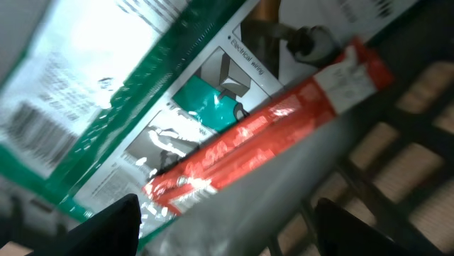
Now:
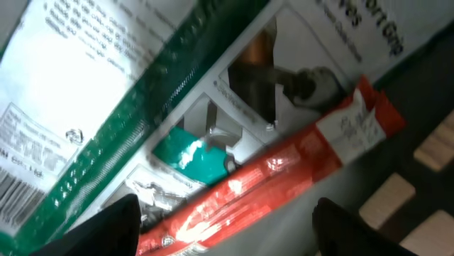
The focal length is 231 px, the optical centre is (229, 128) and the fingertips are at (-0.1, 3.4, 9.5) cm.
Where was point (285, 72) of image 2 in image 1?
[289, 28]
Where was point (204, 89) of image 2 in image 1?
[219, 43]
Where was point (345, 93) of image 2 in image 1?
[340, 50]
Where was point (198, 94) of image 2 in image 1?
[214, 48]
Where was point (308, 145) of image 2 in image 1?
[307, 95]
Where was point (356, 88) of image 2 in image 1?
[349, 45]
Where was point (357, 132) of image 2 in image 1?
[349, 84]
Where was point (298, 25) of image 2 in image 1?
out of view
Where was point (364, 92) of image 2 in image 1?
[357, 50]
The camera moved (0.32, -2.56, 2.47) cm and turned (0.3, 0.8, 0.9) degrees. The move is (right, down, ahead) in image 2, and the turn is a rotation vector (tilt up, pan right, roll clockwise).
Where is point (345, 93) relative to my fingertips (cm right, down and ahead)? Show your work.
Match in image 1: (340, 50)
Lens distortion: small
Without the rotation = (340, 50) rotated by (-0.3, -0.8, -0.9) degrees = (335, 50)
Shift in y = 50 − 93 = -43 px
Pixels from centre = 50 − 128 = -78 px
Depth = (focal length × move down − pixels from centre × move ahead) / shift = (231 × (-2.56) − (-78) × 2.47) / (-43) = (-591.36 − (-192.66)) / (-43) = -398.7 / (-43) = 9.3 cm
Right of the camera = (x − centre x) × depth / focal length = (345 − 229) × 9.3 / 231 = 4.7 cm
Down from the camera = (y − centre y) × depth / focal length = (93 − 128) × 9.3 / 231 = -1.4 cm
Offset = (right, down, depth) − fingertips = (4.7, -1.4, 9.3) − (-0.1, 3.4, 9.5) = (4.8, -4.8, -0.2) cm
If I closed now, would that point be between the fingertips? no
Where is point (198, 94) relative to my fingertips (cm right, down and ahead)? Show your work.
Match in image 1: (214, 48)
Lens distortion: small
Without the rotation = (214, 48) rotated by (-0.3, -0.8, -0.9) degrees = (210, 50)
Shift in y = 50 − 94 = -44 px
Pixels from centre = 50 − 128 = -78 px
Depth = (focal length × move down − pixels from centre × move ahead) / shift = (231 × (-2.56) − (-78) × 2.47) / (-44) = (-591.36 − (-192.66)) / (-44) = -398.7 / (-44) = 9.1 cm
Right of the camera = (x − centre x) × depth / focal length = (198 − 229) × 9.1 / 231 = -1.2 cm
Down from the camera = (y − centre y) × depth / focal length = (94 − 128) × 9.1 / 231 = -1.3 cm
Offset = (right, down, depth) − fingertips = (-1.2, -1.3, 9.1) − (-0.1, 3.4, 9.5) = (-1.1, -4.7, -0.4) cm
If I closed now, would that point be between the fingertips? no
